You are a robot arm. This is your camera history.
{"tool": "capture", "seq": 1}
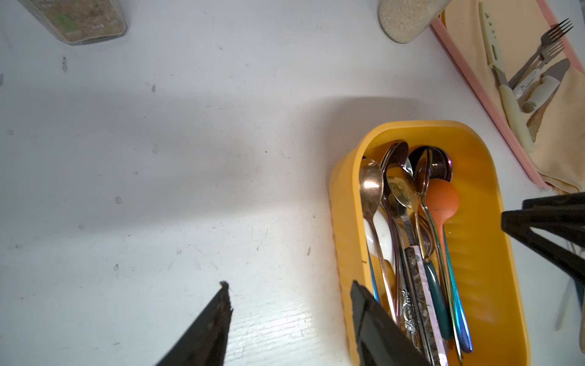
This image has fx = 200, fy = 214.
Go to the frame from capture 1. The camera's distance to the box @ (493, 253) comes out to 20.2 centimeters.
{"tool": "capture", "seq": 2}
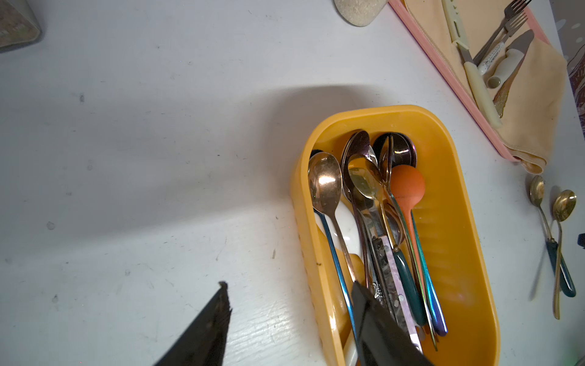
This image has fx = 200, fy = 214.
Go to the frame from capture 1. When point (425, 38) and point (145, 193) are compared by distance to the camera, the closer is point (145, 193).
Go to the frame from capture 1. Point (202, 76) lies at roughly 19.2 centimeters from the camera.
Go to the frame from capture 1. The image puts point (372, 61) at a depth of 25.4 centimeters.
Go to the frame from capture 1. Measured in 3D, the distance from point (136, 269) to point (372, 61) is 31.6 centimeters.
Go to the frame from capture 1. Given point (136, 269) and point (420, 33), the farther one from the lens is point (420, 33).
